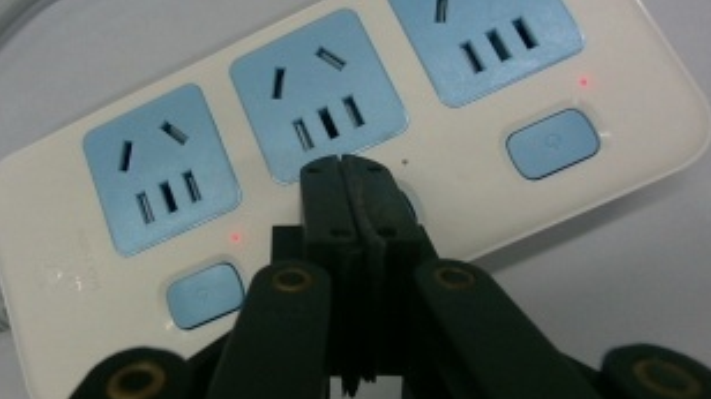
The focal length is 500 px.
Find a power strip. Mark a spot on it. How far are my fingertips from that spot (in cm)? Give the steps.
Where the fingertips would meet: pixel (342, 197), depth: about 11.4 cm
Power strip: pixel (485, 70), depth: about 11.1 cm
Forward = object depth - fingertip depth = 11.1 - 11.4 = -0.3 cm
Right of the fingertips: about 3.2 cm
Down from the fingertips: about -2.8 cm
Distance = sqrt(forward^2 + right^2 + down^2) = sqrt((-0.3)^2 + 3.2^2 + (-2.8)^2) = 4.3 cm
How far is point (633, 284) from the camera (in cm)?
12.4
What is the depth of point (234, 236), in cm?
11.5
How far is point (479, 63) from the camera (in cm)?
11.2
